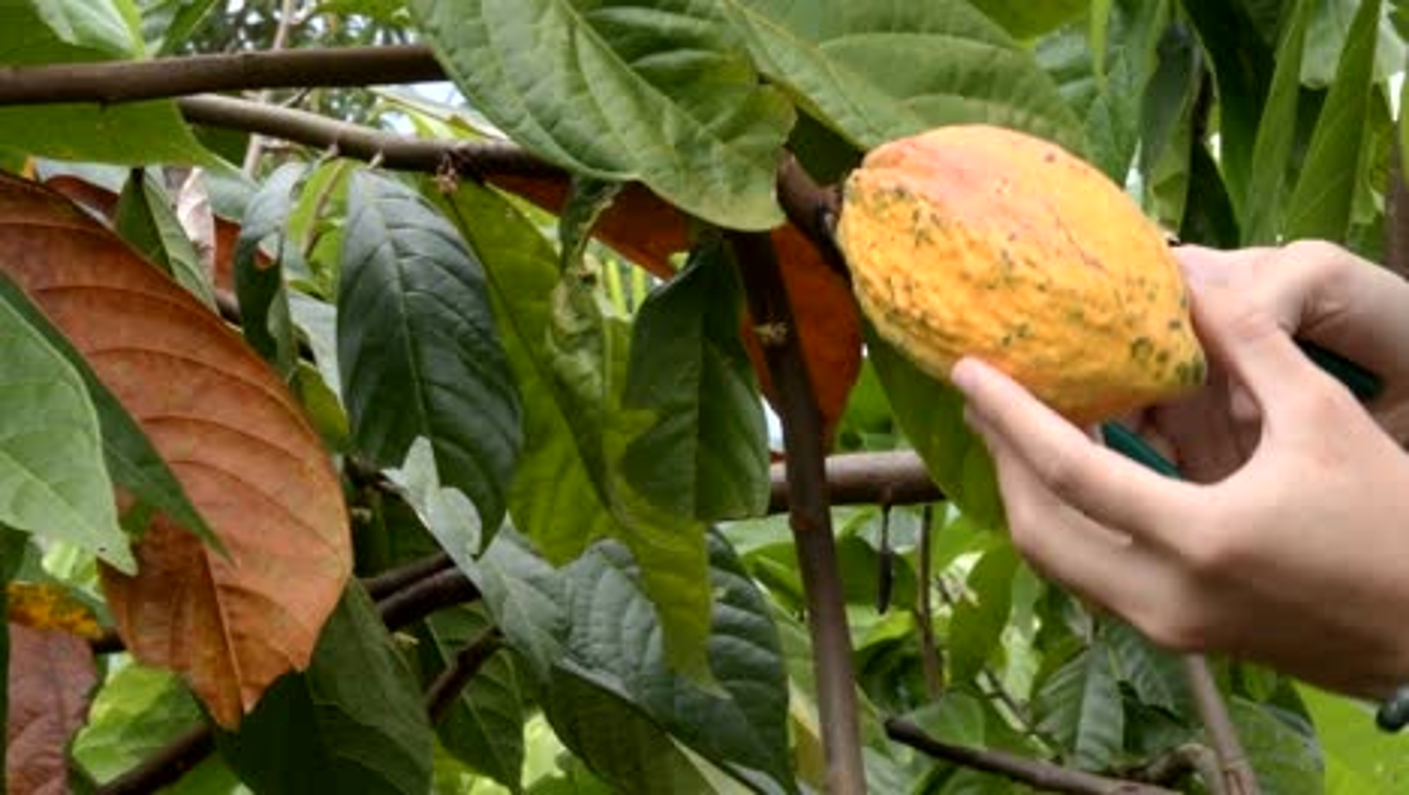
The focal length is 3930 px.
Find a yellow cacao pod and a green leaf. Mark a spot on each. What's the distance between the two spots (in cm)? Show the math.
Yellow cacao pod: at (1019, 269), depth ≈ 133.5 cm
Green leaf: at (582, 423), depth ≈ 150.5 cm
Gap across the image ≈ 16.3 cm
Depth gap = 150.5 − 133.5 = 17.0 cm
Straight-line distance = √(gap across the image² + depth gap²) = √(16.3² + 17.0²) = 23.6 cm
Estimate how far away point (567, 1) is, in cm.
142.3
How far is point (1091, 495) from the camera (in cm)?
133.4
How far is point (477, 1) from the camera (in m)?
1.402
